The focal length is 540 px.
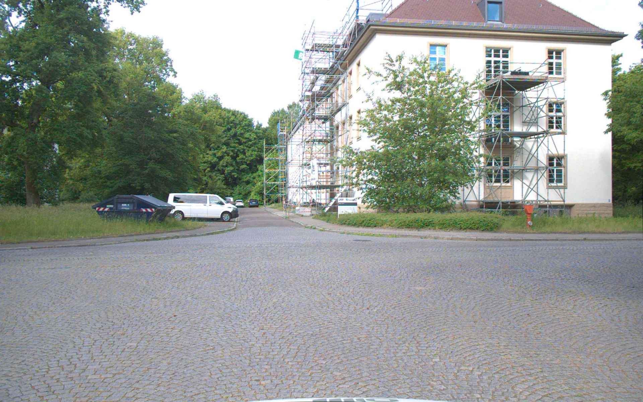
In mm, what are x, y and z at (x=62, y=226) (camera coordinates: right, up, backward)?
(-11079, -1137, -22692)

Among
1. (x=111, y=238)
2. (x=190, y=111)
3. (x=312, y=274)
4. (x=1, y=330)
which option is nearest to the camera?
(x=1, y=330)

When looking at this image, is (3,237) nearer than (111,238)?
Yes

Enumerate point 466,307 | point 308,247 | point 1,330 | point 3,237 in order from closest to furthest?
1. point 1,330
2. point 466,307
3. point 308,247
4. point 3,237

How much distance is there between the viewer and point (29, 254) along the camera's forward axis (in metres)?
16.0

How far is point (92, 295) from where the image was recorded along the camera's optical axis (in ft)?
29.4

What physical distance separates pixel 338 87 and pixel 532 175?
19446 mm

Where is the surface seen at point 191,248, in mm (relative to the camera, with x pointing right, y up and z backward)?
(-4184, -1506, -16734)

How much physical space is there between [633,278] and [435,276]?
3893mm

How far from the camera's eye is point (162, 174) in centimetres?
5261

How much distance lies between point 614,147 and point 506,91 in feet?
49.0

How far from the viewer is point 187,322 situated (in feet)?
22.5

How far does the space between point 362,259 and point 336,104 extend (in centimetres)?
3662

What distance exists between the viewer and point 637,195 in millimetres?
55473

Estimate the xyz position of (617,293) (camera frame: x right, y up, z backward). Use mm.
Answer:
(4901, -1535, -9133)

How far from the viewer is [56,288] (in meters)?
9.68

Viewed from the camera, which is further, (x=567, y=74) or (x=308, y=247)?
(x=567, y=74)

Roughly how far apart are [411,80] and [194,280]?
874 inches

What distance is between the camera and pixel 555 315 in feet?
24.2

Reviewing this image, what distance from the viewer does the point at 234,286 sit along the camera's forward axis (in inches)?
378

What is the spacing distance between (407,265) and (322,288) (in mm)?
3869

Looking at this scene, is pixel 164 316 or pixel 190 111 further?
pixel 190 111

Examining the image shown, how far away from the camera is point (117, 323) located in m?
6.86
